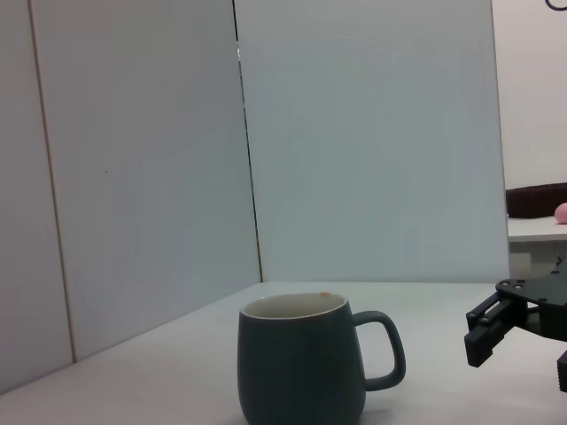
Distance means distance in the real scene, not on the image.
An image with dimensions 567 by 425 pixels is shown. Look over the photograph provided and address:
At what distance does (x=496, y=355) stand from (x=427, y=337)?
0.079 metres

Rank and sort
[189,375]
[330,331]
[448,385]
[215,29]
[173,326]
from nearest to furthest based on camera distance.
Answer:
[330,331] → [448,385] → [189,375] → [173,326] → [215,29]

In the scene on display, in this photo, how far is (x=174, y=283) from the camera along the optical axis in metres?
0.727

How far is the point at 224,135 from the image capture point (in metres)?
0.840

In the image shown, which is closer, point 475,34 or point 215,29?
point 475,34

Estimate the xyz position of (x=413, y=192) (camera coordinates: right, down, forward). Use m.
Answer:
(0.194, -0.032, 0.774)

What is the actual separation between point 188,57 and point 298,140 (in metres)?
0.209

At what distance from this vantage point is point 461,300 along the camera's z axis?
2.173 ft

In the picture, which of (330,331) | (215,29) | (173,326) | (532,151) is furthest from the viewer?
(532,151)

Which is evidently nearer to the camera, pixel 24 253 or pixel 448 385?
pixel 448 385

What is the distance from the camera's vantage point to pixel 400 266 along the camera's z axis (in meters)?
0.799

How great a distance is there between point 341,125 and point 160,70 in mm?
274

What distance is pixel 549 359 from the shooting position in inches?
17.70

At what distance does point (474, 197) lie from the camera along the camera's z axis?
73.5 centimetres

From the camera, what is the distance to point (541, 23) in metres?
1.746

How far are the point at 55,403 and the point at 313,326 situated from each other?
10.90 inches

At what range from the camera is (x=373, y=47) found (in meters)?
0.774

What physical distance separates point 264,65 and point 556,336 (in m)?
0.649

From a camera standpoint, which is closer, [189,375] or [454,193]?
[189,375]

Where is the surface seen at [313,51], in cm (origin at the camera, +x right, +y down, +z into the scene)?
(5.4, -24.8, 82.1)

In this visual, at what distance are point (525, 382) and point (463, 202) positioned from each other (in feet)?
1.199

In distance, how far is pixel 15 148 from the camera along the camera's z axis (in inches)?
20.95

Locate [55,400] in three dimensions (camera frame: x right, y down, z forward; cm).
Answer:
(-19.9, 16.7, 48.8)
